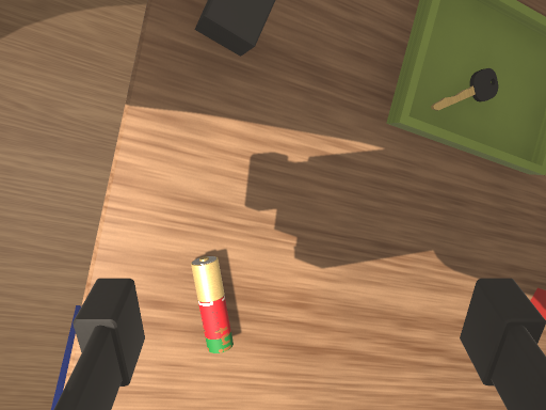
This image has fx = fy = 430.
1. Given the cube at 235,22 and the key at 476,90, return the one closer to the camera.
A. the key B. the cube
B
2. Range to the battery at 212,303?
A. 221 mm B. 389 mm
A
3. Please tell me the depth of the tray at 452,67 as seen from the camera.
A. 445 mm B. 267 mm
B
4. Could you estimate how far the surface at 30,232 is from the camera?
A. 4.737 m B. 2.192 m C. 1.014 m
C
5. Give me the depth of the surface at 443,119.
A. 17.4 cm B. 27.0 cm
B
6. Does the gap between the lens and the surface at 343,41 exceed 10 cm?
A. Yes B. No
A
